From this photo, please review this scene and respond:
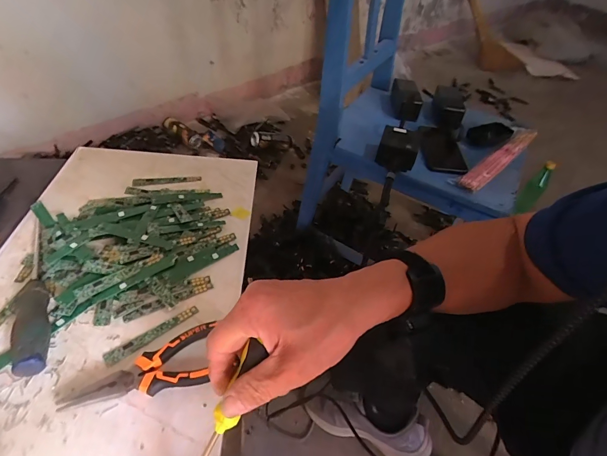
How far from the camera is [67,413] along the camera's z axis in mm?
306

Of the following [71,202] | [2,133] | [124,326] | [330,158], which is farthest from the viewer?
[2,133]

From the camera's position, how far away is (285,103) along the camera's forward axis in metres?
1.289

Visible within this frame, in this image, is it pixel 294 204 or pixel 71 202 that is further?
pixel 294 204

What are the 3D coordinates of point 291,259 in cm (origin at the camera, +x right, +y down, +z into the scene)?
(-2.9, 7.7, 84.1)

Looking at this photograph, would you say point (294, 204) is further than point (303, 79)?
No

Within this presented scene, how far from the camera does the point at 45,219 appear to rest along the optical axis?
0.445 m

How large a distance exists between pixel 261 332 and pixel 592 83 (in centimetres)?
167.4

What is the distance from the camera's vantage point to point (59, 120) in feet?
3.384

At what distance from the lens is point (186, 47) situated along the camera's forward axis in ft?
3.606

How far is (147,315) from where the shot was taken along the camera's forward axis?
0.381m

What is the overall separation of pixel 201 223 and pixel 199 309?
0.128 metres

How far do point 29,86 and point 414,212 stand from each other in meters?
1.144

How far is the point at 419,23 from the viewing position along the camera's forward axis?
1.210 metres

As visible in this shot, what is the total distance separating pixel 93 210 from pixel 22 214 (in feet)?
0.308

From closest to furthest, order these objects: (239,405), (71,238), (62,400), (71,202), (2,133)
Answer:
(239,405) → (62,400) → (71,238) → (71,202) → (2,133)

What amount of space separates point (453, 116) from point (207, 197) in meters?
0.516

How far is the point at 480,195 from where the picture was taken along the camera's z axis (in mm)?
591

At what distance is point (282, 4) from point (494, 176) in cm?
84.9

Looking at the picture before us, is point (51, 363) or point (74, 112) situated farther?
point (74, 112)

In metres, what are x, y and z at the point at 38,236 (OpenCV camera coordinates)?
(-0.327, 0.011, 0.427)

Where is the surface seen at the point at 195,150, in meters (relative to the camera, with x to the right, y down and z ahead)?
(-0.373, -0.268, 1.198)

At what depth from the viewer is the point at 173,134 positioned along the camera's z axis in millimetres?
1208
